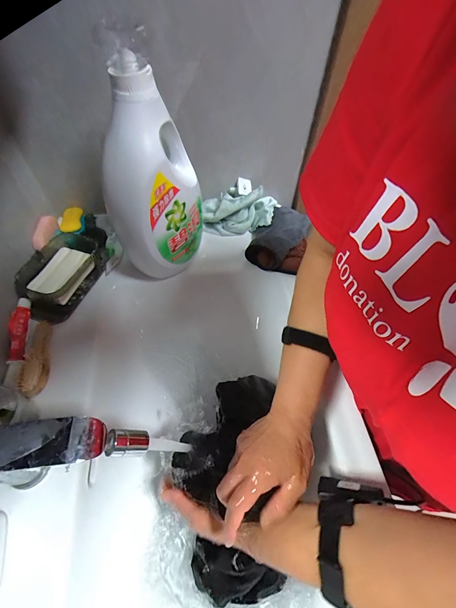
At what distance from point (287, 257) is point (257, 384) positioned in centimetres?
25.9

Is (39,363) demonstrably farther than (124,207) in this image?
No

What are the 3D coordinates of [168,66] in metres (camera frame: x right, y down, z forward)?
(-0.082, -0.326, 0.381)

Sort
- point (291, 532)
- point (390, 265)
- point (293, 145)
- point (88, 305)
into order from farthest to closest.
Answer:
point (293, 145) > point (88, 305) > point (291, 532) > point (390, 265)

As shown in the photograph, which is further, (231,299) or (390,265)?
(231,299)

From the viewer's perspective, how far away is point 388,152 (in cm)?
18.3

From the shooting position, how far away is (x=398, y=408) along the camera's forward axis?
0.659ft

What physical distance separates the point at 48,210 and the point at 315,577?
77.5 cm

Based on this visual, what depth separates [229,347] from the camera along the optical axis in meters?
0.576

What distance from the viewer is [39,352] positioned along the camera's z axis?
0.429 m

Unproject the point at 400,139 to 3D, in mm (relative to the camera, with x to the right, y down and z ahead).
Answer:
(108, -103, 173)

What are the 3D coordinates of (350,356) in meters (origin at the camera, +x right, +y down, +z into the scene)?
(0.111, 0.047, 0.250)

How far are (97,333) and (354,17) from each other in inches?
24.67

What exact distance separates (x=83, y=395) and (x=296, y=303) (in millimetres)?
364

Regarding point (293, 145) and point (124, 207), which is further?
point (293, 145)

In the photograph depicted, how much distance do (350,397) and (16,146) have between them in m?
0.686

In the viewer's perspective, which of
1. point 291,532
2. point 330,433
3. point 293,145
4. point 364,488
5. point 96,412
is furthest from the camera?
point 293,145

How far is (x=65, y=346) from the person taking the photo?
45.1 centimetres

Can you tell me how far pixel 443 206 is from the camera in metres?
0.158

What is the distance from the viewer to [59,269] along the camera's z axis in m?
0.491

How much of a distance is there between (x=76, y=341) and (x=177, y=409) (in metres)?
0.216

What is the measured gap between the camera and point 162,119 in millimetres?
366

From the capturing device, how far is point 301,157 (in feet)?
1.921
